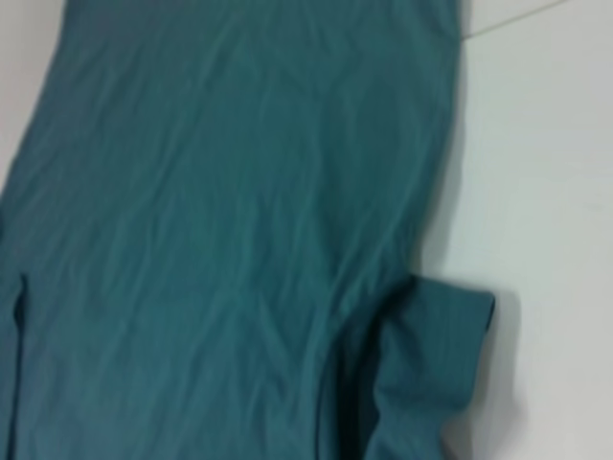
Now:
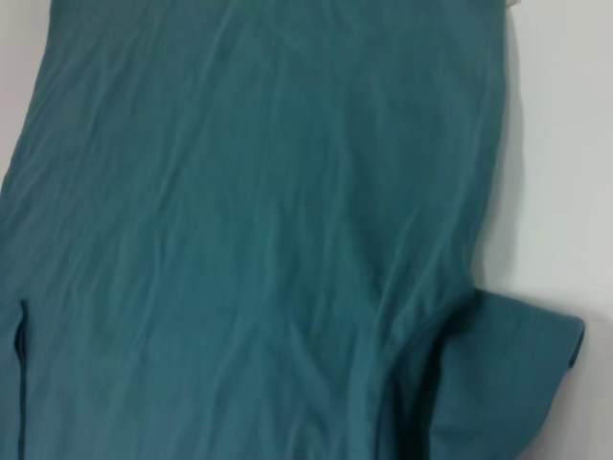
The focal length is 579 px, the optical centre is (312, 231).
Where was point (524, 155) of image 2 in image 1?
[461, 167]
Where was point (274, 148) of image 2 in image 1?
[257, 149]
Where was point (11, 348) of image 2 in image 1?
[10, 316]
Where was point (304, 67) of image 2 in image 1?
[288, 80]
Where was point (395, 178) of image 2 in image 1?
[356, 181]
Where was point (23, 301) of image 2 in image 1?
[23, 276]
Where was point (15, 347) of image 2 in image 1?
[14, 316]
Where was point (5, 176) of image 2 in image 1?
[12, 161]
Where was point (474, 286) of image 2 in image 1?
[410, 272]
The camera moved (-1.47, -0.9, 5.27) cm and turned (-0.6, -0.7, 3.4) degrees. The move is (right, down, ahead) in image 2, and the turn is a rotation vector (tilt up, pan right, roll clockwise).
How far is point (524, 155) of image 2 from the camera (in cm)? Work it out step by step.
In image 1: (461, 167)
Lens distortion: small
With the camera's turn undone = (461, 167) rotated by (0.6, 0.7, -3.4) degrees = (464, 152)
Parallax in x = 464 - 524 = -60 px
Pixels from centre = 464 - 312 = 152 px
Depth = (focal length * move right - pixels from centre * move ahead) / parallax = (579 * (-1.47) - 152 * 5.27) / (-60) = (-851.13 - 801.04) / (-60) = -1652.17 / (-60) = 27.5 cm
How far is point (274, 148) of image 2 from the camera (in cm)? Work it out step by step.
In image 1: (257, 149)
Lens distortion: small
With the camera's turn undone = (257, 149) rotated by (0.6, 0.7, -3.4) degrees = (259, 146)
Parallax in x = 259 - 274 = -15 px
Pixels from centre = 259 - 312 = -53 px
Depth = (focal length * move right - pixels from centre * move ahead) / parallax = (579 * (-1.47) - (-53) * 5.27) / (-15) = (-851.13 - (-279.31)) / (-15) = -571.82 / (-15) = 38.1 cm
